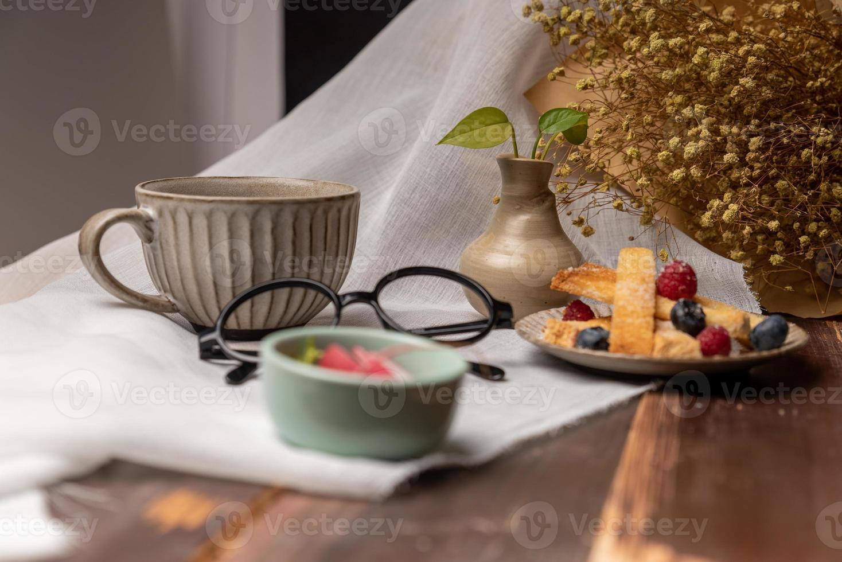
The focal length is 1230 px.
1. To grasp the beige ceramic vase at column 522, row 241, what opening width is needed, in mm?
Maybe 55 mm.
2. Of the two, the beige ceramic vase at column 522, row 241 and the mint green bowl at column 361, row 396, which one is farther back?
The beige ceramic vase.
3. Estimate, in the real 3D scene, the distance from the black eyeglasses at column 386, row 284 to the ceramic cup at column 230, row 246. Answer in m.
0.077 m or so.
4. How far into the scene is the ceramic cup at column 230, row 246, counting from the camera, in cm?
It's 59.3 cm away.
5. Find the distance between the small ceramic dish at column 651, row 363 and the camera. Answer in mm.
548 mm, roughly.
